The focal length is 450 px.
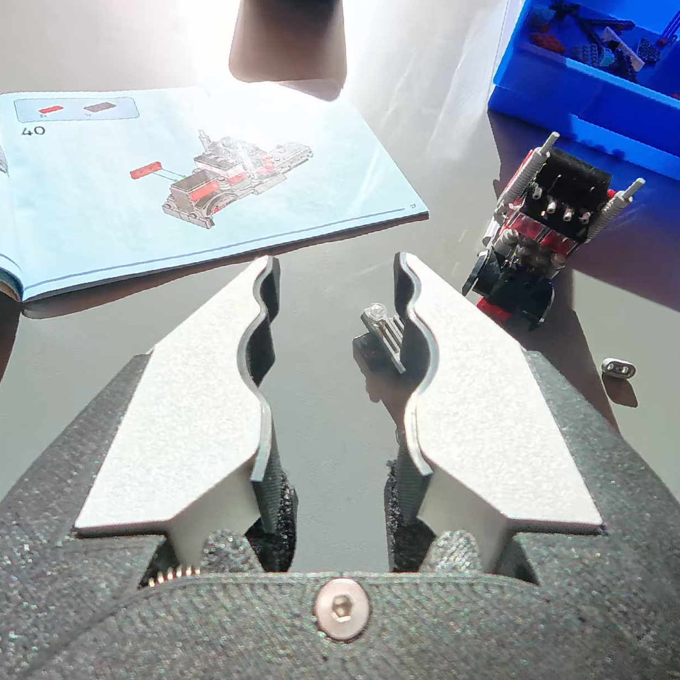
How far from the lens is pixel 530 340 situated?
0.718 ft

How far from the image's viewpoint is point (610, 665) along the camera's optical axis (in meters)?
0.049

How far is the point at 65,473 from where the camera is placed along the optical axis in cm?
7.1

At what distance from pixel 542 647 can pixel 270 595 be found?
30 millimetres

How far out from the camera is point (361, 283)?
0.214 metres

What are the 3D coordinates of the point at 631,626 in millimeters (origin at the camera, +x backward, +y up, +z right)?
(-55, -33, 34)

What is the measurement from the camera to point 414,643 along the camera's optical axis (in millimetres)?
50

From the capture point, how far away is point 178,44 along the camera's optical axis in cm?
27.3

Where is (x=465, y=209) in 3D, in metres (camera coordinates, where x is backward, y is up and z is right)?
(-0.255, 0.078, 0.074)

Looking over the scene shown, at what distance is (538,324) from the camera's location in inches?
8.08

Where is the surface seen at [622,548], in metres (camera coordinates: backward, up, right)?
(-0.062, -0.027, 0.038)

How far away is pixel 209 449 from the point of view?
7.5cm

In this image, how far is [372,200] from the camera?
0.789 ft
